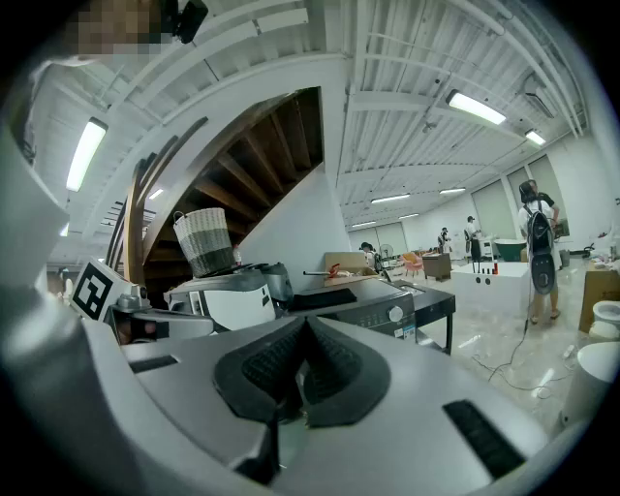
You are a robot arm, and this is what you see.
Operator: From where this photo was taken, how far away is point (245, 202)? Use a full sentence.
Robot: Seen from the camera, point (245, 202) lies at a depth of 1.8 meters.
Operator: At what distance from the camera does the machine at (375, 310) appear? Use a full sentence.
Robot: By my estimate, the machine at (375, 310) is 0.6 meters from the camera.
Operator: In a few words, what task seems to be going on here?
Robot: Working with a gripper near an appliance, possibly for laundry
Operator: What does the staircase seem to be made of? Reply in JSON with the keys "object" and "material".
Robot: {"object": "staircase", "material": "wood"}
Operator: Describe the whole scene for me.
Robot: This is a wide fisheye view of a large, bright room with white walls, a white ribbed ceiling and long ceiling lights. A grey gripper with black pads fills the foreground, with an appliance that has a dial just beyond it and a staircase and a two-toned basket to the left. Several people are standing further back on the right, among tables and other items on a shiny floor.
Operator: Give me the range from the camera to point (240, 206). Use a full sentence.
Robot: Point (240, 206) has a depth from the camera of 1.6 meters.
